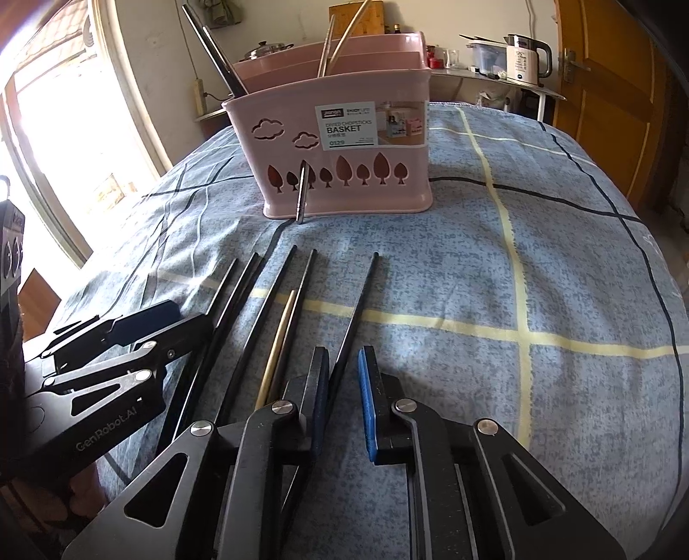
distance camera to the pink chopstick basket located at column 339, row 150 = 16.7 cm
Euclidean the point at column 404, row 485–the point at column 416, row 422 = 4.5 cm
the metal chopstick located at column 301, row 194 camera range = 19.4 cm
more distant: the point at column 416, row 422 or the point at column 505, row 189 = the point at column 505, row 189
